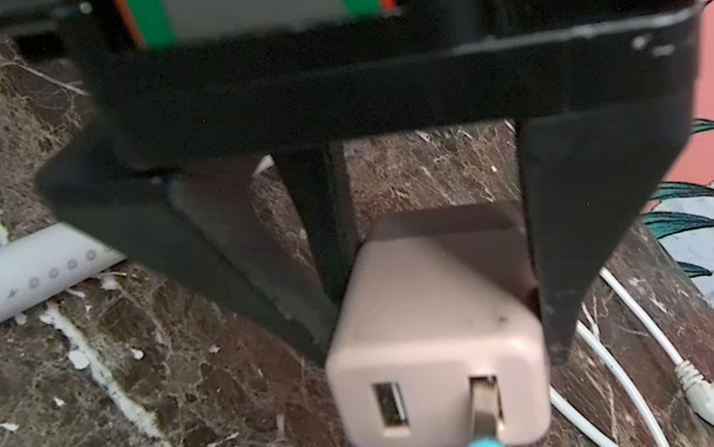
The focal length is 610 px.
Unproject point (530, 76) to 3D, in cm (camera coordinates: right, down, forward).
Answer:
(1.9, -1.5, 6.2)

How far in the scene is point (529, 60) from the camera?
0.060m

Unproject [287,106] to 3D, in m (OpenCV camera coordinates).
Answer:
(-0.007, -0.012, 0.070)

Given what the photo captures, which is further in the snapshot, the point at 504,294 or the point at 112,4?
the point at 504,294

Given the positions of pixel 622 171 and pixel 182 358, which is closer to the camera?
pixel 622 171

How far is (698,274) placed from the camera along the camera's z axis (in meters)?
0.591

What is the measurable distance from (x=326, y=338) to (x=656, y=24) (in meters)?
0.082

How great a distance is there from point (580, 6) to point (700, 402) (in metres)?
0.459

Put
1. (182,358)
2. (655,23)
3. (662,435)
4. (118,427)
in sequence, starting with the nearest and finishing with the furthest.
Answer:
1. (655,23)
2. (118,427)
3. (182,358)
4. (662,435)

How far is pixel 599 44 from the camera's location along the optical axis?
0.058 metres

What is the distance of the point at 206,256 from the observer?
0.093 metres

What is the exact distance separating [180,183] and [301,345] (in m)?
0.045

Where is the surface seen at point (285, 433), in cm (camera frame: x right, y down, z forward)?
(-2.8, 8.4, 28.8)

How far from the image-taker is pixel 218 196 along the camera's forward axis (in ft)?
0.297

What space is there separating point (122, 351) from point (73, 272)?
0.036 m

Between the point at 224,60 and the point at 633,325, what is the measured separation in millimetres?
472

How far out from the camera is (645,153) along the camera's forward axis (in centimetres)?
6.6

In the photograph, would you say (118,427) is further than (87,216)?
Yes

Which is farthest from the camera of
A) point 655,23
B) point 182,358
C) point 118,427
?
point 182,358

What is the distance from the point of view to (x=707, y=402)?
423mm

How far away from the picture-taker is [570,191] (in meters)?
0.073

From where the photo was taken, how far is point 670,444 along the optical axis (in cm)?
40.1
